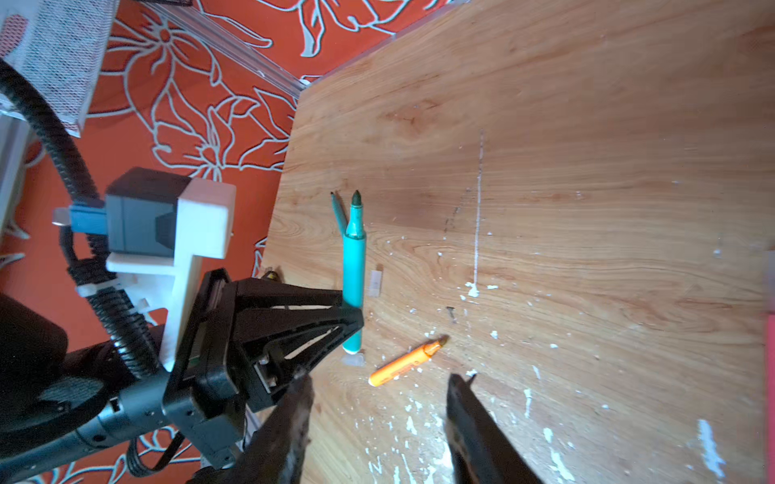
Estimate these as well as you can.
(1) In the camera's view, which way, left or right, should the orange pen at pixel column 421, row 355 be pushed to move it away from the gripper?
Solution: right
(2) Going from the bottom of the image toward the top, which do you get to later: the teal pen at pixel column 353, row 239 or the orange pen at pixel column 421, row 355?
Solution: the teal pen
